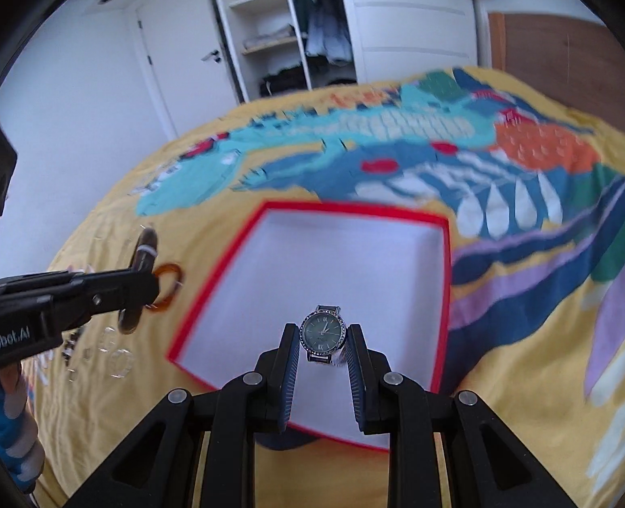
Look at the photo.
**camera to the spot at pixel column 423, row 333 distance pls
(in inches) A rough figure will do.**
7

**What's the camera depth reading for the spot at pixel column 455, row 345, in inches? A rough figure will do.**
6

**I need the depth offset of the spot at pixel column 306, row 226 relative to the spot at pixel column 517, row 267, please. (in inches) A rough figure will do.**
4

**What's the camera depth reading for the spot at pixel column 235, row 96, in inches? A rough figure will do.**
63

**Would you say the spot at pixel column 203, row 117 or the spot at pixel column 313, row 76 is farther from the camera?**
spot at pixel column 203, row 117

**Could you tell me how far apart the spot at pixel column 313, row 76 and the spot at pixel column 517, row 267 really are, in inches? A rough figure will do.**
62

